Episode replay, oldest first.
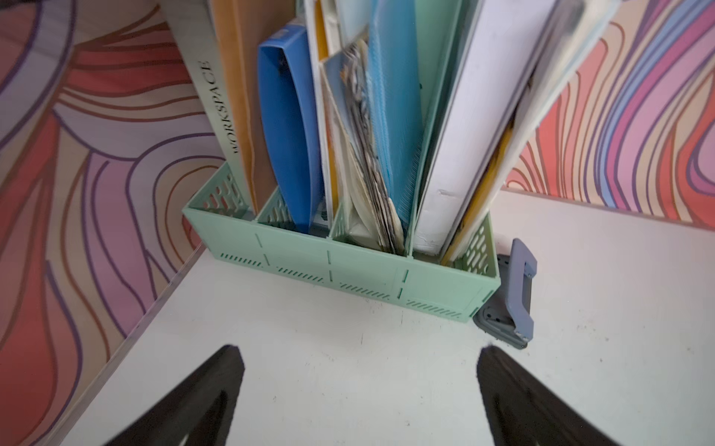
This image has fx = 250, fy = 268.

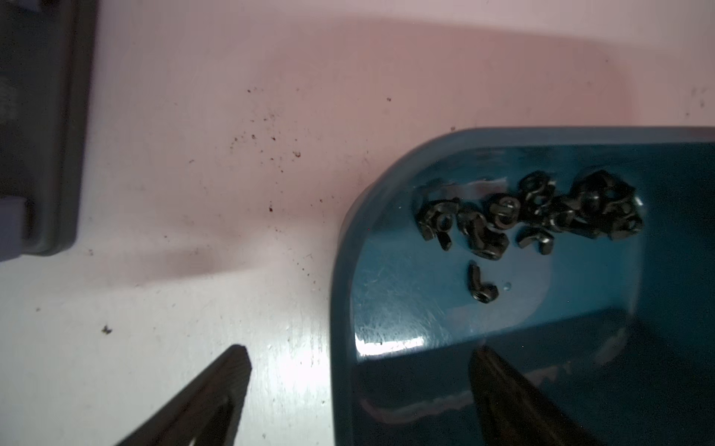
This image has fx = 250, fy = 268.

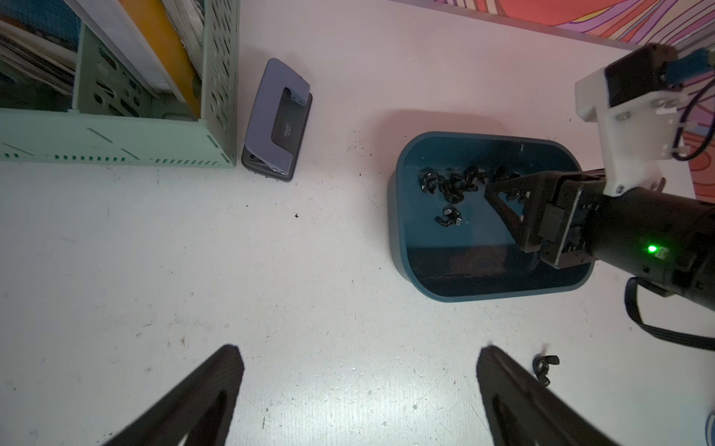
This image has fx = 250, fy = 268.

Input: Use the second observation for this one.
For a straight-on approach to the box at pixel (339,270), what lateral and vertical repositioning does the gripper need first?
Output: 0.6 centimeters to the left and 4.1 centimeters up
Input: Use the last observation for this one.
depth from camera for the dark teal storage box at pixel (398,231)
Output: 24.9 centimeters
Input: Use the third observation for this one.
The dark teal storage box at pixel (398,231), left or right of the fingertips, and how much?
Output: 4.0 centimeters to the right
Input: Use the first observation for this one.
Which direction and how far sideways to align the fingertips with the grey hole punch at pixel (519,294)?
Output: 17.0 centimeters to the right
